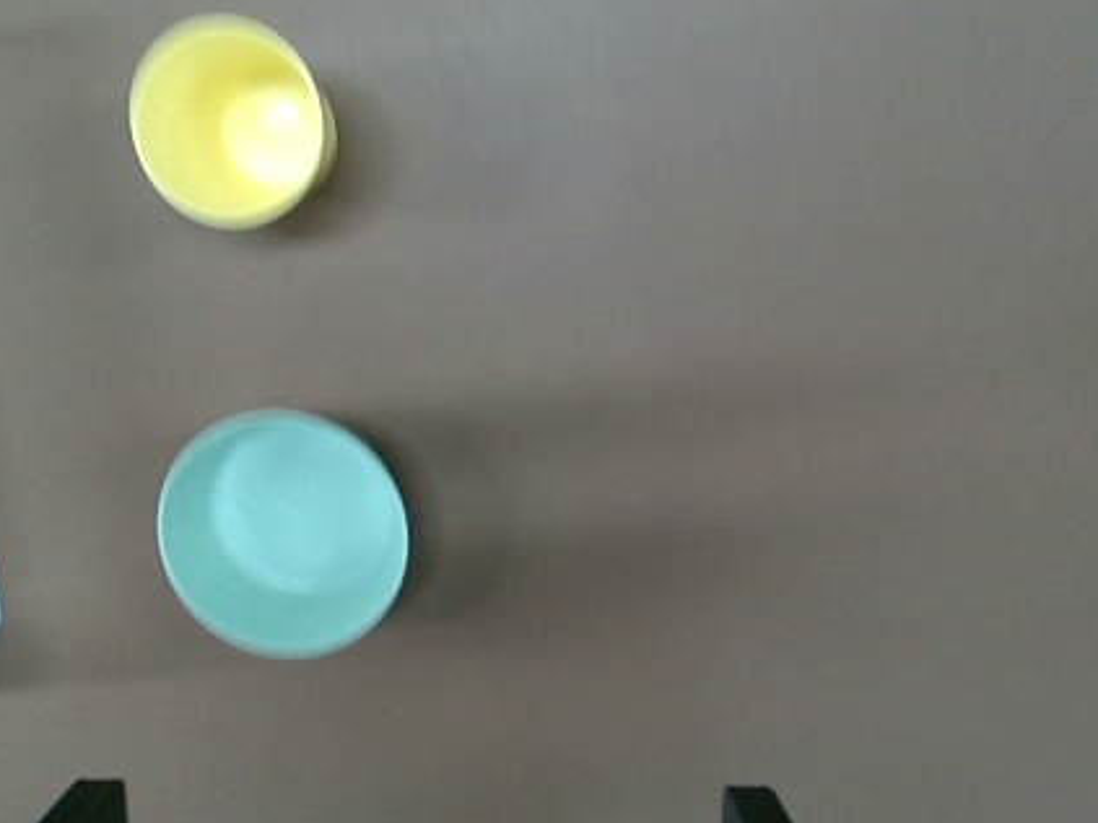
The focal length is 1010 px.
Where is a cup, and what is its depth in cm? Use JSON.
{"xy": [229, 110], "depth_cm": 46.2}
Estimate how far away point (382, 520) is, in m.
0.519
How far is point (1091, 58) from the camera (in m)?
0.451
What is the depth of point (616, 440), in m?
0.507
